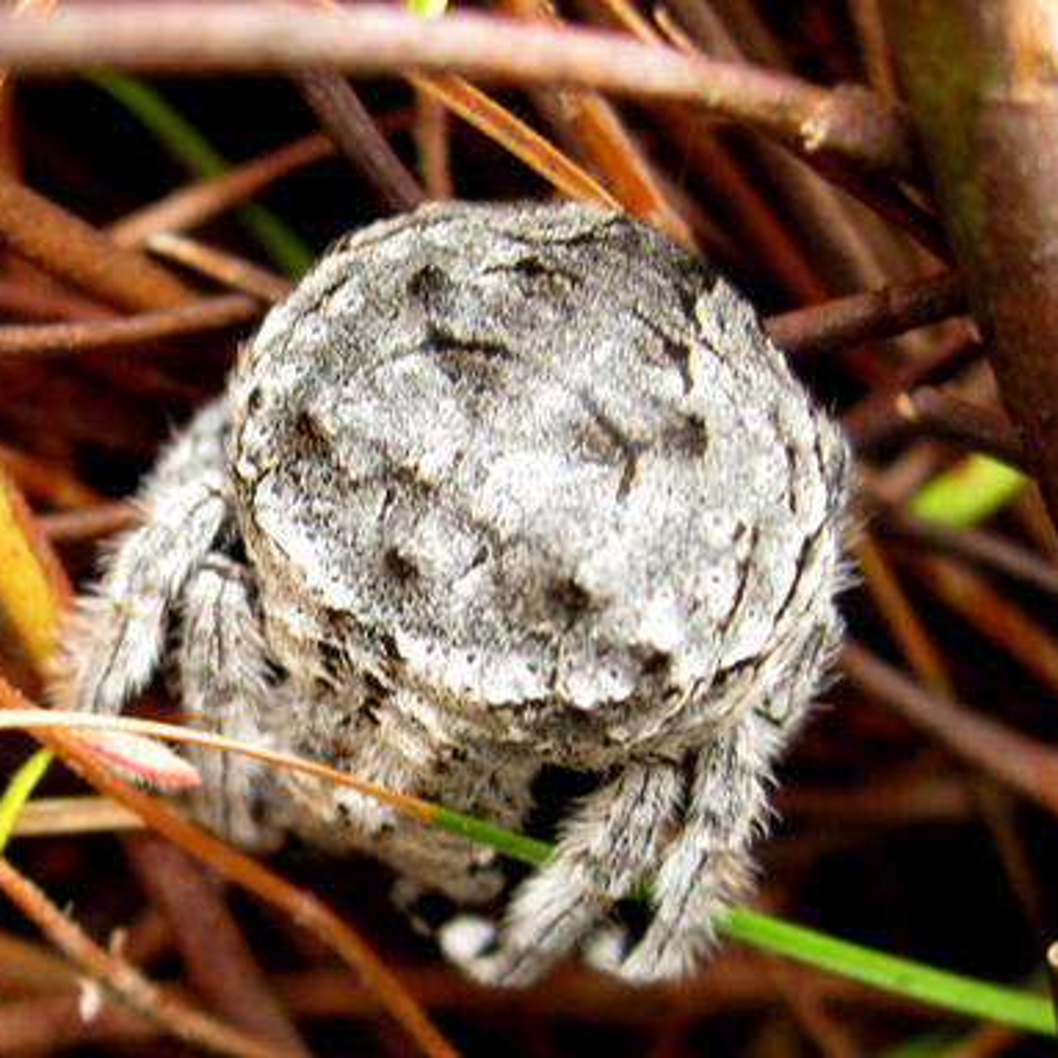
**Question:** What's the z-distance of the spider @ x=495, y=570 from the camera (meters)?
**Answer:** Roughly 0.051 meters from the viewpoint.

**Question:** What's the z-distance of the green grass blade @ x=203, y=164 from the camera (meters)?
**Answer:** Roughly 0.073 meters from the viewpoint.

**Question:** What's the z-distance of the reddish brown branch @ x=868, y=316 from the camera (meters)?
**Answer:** Roughly 0.058 meters from the viewpoint.

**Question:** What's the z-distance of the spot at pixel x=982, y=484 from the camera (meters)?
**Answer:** Roughly 0.071 meters from the viewpoint.

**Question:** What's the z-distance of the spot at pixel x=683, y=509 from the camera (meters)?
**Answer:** Roughly 0.051 meters from the viewpoint.

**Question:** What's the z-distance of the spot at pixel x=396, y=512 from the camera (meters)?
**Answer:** Roughly 0.052 meters from the viewpoint.

